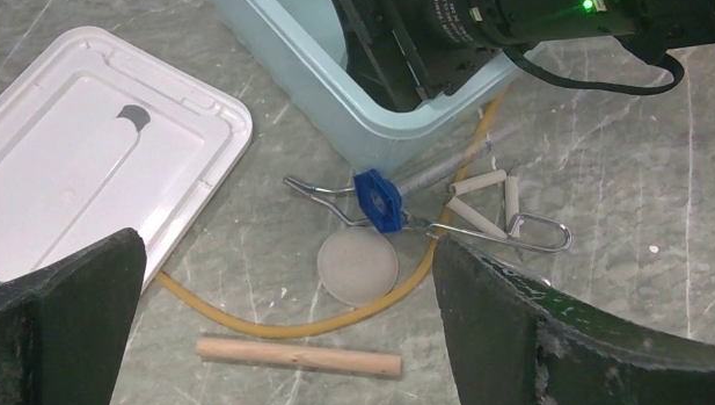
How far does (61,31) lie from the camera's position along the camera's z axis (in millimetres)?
467

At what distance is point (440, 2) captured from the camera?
249 mm

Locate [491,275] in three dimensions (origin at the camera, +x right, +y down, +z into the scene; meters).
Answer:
(0.028, 0.015, 0.109)

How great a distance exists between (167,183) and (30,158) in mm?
127

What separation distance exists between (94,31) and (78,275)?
1.454ft

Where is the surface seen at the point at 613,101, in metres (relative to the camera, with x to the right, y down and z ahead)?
(0.241, -0.096, 0.494)

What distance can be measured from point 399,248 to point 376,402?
119 millimetres

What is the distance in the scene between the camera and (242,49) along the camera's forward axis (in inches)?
18.81

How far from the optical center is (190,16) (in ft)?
1.599

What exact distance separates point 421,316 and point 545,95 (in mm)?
246

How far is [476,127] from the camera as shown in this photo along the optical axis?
0.467 meters

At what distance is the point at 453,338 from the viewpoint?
0.431ft

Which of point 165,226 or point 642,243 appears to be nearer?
point 165,226

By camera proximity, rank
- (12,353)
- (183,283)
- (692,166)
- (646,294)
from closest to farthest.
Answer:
(12,353) < (183,283) < (646,294) < (692,166)

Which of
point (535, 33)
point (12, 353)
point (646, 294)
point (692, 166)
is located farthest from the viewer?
point (692, 166)

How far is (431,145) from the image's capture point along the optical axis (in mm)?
446

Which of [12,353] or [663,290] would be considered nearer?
[12,353]

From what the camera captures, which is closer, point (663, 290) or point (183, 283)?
point (183, 283)

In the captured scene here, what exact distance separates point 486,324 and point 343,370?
283mm

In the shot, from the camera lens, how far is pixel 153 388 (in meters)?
0.361

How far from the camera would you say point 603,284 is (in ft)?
1.396

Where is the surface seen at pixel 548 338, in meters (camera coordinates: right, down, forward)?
(0.030, 0.021, 0.082)

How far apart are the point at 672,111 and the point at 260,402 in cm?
45.3
